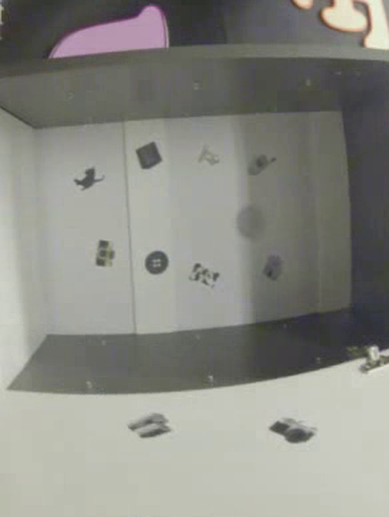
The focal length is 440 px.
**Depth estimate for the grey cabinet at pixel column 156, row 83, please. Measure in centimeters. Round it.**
44 centimeters

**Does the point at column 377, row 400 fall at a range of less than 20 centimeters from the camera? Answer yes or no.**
No

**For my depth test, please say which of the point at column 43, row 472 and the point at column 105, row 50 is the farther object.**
The point at column 105, row 50

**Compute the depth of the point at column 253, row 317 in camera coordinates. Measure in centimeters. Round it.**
74 centimeters

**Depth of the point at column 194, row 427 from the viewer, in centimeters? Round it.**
36 centimeters

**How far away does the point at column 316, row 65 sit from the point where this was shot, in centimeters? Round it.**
41 centimeters

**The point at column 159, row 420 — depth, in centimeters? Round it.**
37 centimeters

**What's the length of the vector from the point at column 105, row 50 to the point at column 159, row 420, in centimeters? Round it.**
66 centimeters

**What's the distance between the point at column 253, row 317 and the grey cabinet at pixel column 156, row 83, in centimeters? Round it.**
44 centimeters

